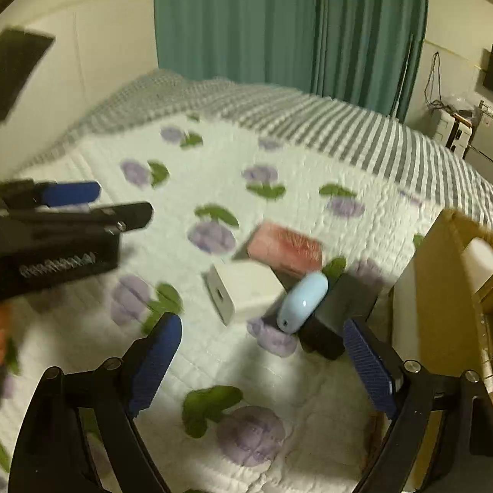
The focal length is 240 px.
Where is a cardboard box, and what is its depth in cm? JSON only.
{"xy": [444, 286], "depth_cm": 10.7}
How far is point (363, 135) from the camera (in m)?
0.357
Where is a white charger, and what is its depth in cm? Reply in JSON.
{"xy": [242, 295], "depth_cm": 17.7}
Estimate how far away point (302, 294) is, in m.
0.172
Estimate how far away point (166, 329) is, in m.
0.095
